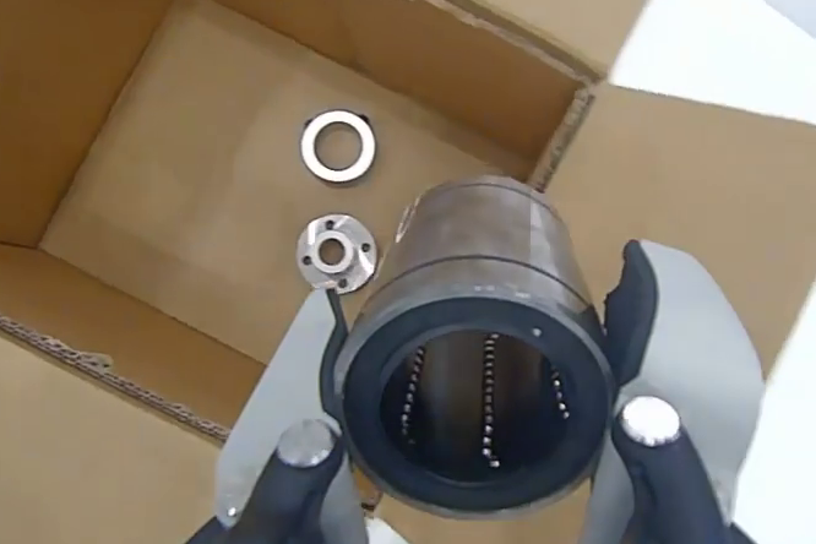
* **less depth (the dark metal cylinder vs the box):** dark metal cylinder
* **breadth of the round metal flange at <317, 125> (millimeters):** 52
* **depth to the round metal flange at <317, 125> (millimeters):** 409
